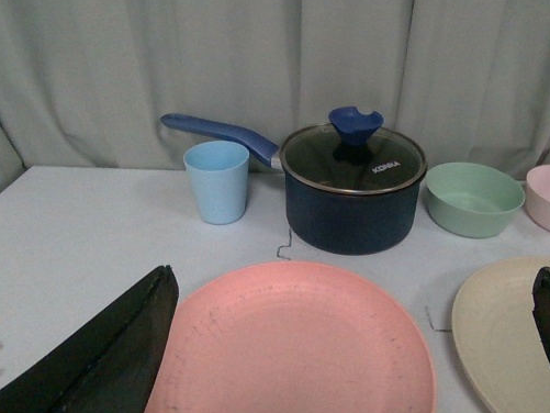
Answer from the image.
tool-frame planar fingertip move to the pink plate at x=290, y=358 = Left: 22mm / down: 257mm
the pink plate at x=290, y=358 depth (from camera) = 381mm
